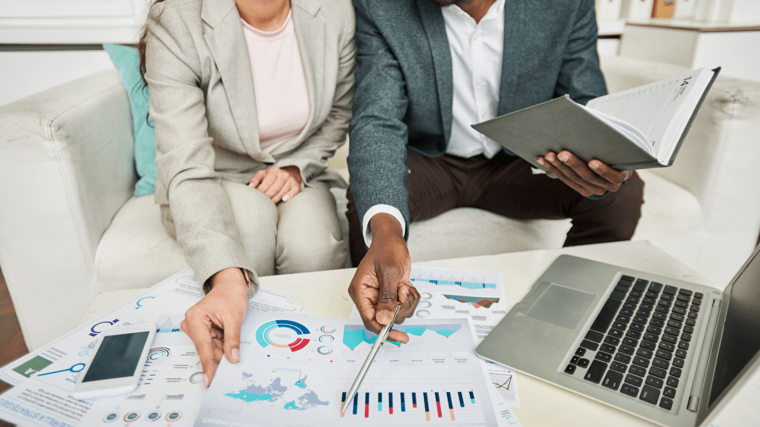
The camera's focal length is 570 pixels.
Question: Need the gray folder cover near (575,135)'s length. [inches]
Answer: Approx. 10.9 in.

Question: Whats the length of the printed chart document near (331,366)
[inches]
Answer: Approx. 11.1 in.

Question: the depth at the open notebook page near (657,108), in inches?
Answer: Approx. 29.9 in.

